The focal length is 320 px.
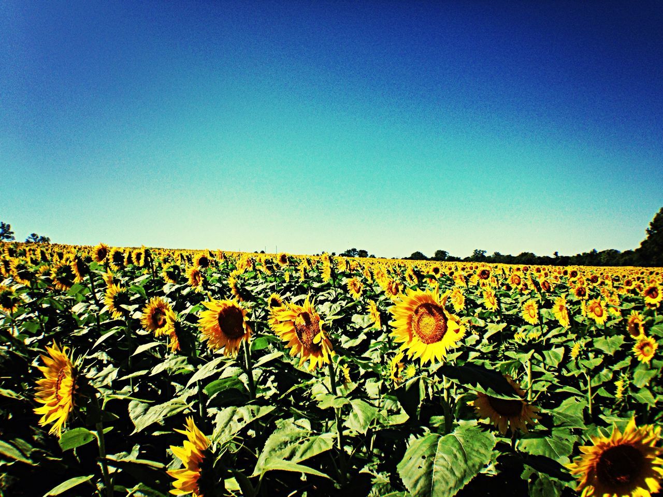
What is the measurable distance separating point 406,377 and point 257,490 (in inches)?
86.6

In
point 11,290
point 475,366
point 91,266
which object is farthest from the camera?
point 91,266

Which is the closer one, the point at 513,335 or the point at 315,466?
the point at 315,466

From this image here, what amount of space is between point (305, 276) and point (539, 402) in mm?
6226

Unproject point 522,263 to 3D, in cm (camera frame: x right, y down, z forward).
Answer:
(3290, 254, 5478)

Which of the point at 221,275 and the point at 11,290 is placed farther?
the point at 221,275

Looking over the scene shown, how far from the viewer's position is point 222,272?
9.09 meters

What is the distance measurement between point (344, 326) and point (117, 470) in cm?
323

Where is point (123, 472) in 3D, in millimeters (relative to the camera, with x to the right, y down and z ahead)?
(-1507, 1623, 2303)

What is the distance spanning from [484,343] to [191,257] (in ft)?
34.1

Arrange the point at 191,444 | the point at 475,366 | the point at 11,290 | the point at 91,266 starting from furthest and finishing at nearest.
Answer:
the point at 91,266 → the point at 11,290 → the point at 475,366 → the point at 191,444

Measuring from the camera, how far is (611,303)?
7.91 m

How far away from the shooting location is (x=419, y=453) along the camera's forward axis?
1.46 meters

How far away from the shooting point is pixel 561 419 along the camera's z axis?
7.27 feet

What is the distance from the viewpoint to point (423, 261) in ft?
131

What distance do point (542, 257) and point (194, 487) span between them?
7031 centimetres

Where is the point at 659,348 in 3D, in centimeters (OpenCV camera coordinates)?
(590, 181, 573)

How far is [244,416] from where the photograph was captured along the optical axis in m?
1.95

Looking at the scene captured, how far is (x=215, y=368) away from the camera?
2814 millimetres

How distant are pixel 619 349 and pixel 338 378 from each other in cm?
550

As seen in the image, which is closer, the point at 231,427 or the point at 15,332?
the point at 231,427

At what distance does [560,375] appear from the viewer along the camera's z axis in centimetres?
507

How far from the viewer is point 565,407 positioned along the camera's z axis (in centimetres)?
319
